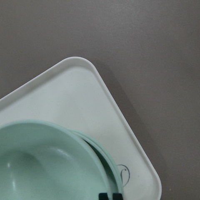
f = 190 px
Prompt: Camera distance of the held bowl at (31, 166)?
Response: 21.9 cm

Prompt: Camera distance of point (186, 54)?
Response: 25.2 cm

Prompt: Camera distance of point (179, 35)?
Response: 25.5 cm

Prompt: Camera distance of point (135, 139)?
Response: 24.3 cm

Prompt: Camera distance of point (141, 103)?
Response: 25.6 cm

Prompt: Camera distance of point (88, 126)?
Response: 26.2 cm

